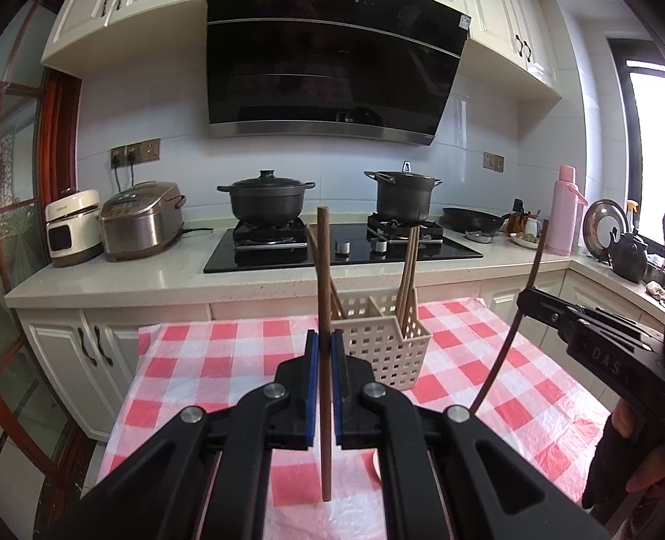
Q: Taking depth into account, what's the distance between the surface at (x=509, y=241) and the surface at (x=435, y=238)? Measure in millimetres. Number only.
A: 462
Q: Camera-to-surface at (x=509, y=241) range? Measure in millimetres. Number only.
A: 1001
Q: Compared with the surface at (x=366, y=69), is the surface at (x=396, y=387) farther from the camera? True or false?
A: false
Q: Is the surface at (x=101, y=248) at less than 2000 millimetres from the camera? True or false?
A: true
